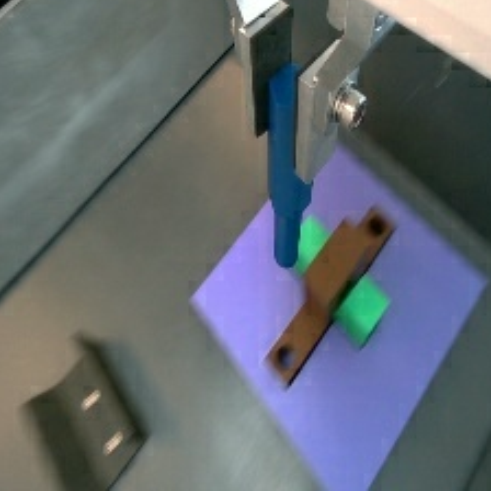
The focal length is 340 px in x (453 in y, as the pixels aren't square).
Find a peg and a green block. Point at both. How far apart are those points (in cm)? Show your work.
Peg: at (283, 185), depth ≈ 15.5 cm
Green block: at (367, 314), depth ≈ 31.3 cm
Gap in the image plane ≈ 11.5 cm
Depth gap = 31.3 - 15.5 = 15.8 cm
Distance = √(gap in the image plane² + depth gap²) = √(11.5² + 15.8²) = 19.5 cm
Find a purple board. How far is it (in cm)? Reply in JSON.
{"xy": [424, 292], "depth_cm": 36.6}
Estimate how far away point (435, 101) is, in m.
0.400
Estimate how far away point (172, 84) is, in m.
0.550
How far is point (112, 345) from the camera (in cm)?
44.0
